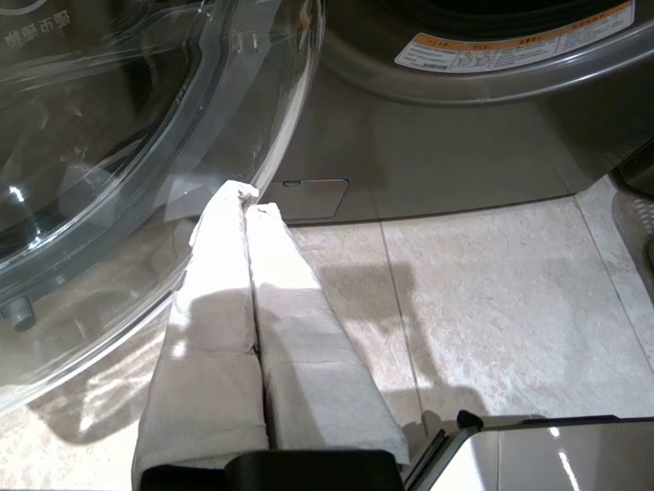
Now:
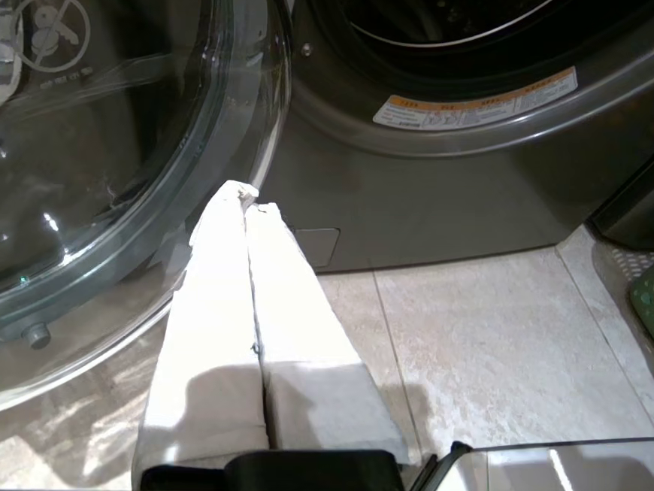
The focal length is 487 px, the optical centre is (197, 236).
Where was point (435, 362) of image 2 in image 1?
[440, 318]
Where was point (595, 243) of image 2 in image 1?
[617, 193]
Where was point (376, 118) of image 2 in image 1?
[399, 59]
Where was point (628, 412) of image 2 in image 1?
[634, 370]
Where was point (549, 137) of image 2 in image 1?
[597, 79]
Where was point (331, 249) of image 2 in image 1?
[338, 200]
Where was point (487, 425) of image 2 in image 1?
[489, 382]
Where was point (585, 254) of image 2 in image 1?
[605, 204]
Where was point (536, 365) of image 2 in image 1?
[544, 321]
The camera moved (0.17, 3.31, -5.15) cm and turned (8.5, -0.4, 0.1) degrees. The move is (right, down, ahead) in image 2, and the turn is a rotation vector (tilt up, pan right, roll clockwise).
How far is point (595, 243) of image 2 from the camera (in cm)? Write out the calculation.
Match in image 1: (617, 193)
Lens distortion: too large to triangulate
Depth ≈ 86.1 cm
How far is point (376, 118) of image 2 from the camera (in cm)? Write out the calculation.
Match in image 1: (399, 59)
Lens distortion: small
With the camera's turn undone = (399, 59) rotated by (-8.5, 0.4, -0.1) degrees = (394, 136)
Shift in x = 394 − 376 = 18 px
Pixels from centre = 394 − 197 = 197 px
Depth = (focal length × move right − pixels from centre × move ahead) / shift = (487 × 0.17 − 197 × (-5.15)) / 18 = (82.79 − (-1014.55)) / 18 = 1097.34 / 18 = 61.0 cm
